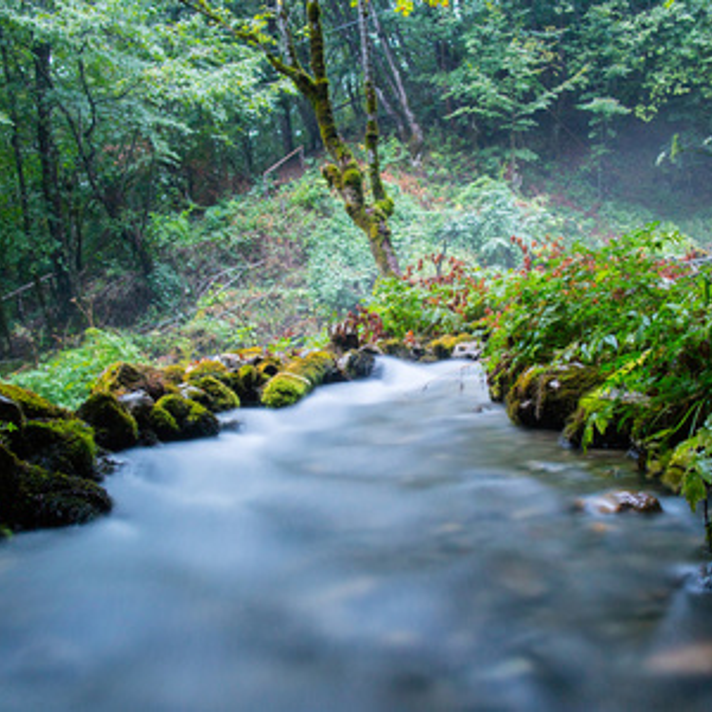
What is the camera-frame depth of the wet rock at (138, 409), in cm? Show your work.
Edges: (123, 393), (149, 426)
Physical span parallel to the image plane: about 34.4 cm
Span in the image = sqrt((149 - 123)^2 + (426 - 393)^2) = 42 px
Focal length: about 560 px
Depth = focal length * physical span / span in the image = 560 * 34.4 / 42 = 458.7 cm
